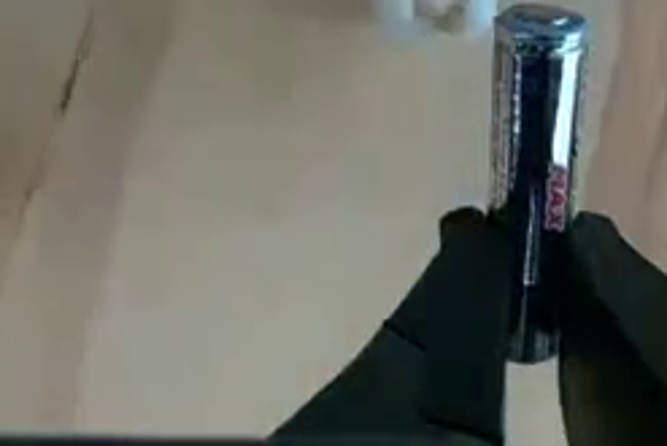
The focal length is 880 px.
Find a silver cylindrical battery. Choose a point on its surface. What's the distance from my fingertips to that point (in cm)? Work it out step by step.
Where the fingertips would meet: pixel (550, 265), depth ≈ 10.9 cm
Silver cylindrical battery: pixel (538, 31), depth ≈ 9.4 cm
Ahead = object depth - fingertip depth = 9.4 - 10.9 = -1.5 cm
Right of the fingertips ≈ -0.3 cm
Down from the fingertips ≈ -2.7 cm
Total distance = sqrt(ahead^2 + right^2 + down^2) = sqrt((-1.5)^2 + (-0.3)^2 + (-2.7)^2) = 3.1 cm
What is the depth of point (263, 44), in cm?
14.8
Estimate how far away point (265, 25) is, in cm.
14.8
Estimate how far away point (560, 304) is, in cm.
9.2
